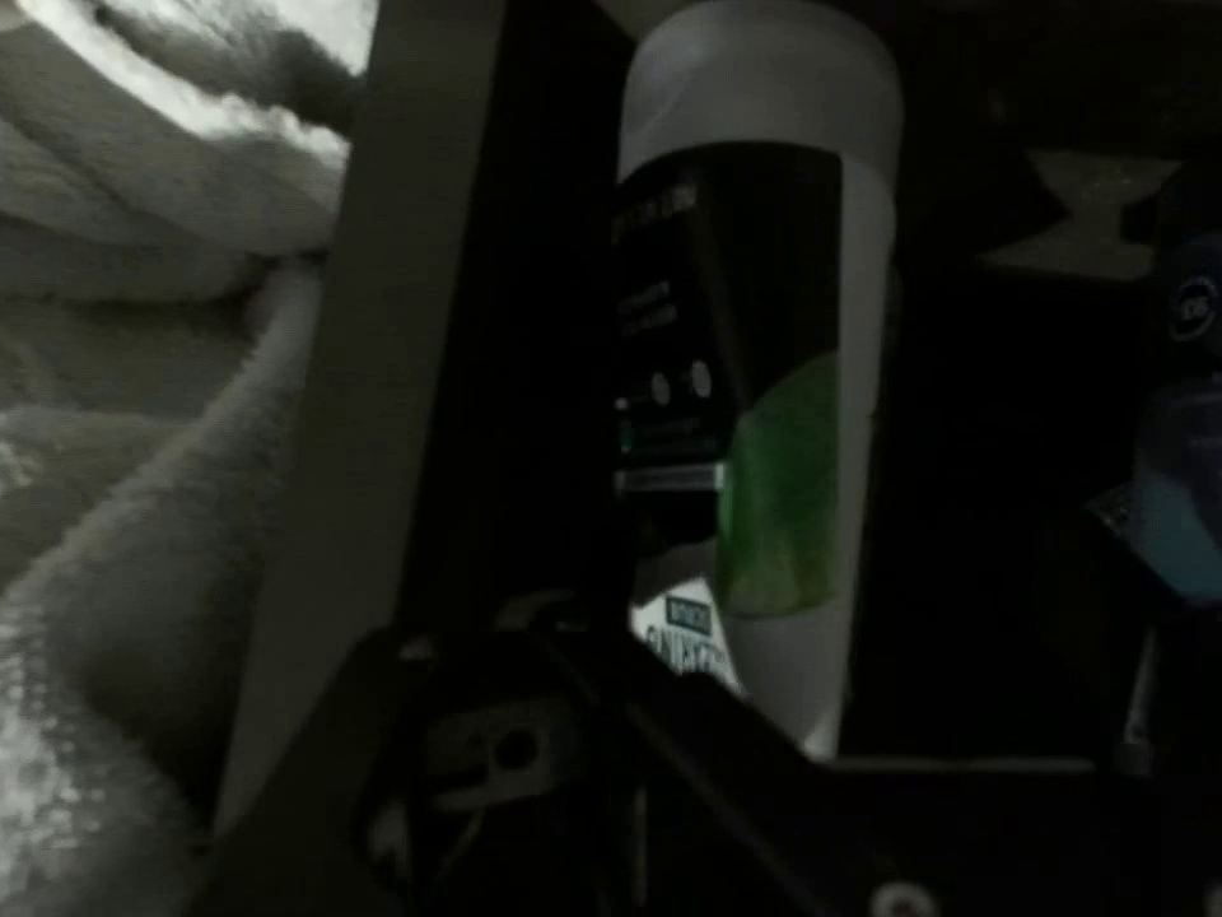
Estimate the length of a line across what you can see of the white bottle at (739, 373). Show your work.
Real size ≈ 3.6 cm
Edges: (627, 366), (876, 383)
Size in the image = √((876 - 627)² + (383 - 366)²) = 250 px
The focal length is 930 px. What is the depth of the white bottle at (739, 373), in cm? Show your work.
Distance from the camera = focal length · real size / size in the image = 930 · 3.6 / 250 = 13.4 cm
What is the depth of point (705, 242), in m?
0.13
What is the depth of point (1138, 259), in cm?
20.4
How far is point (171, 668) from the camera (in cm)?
12.8
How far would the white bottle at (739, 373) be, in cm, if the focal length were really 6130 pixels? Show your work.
Distance from the camera = focal length · real size / size in the image = 6130 · 3.6 / 250 = 88.3 cm
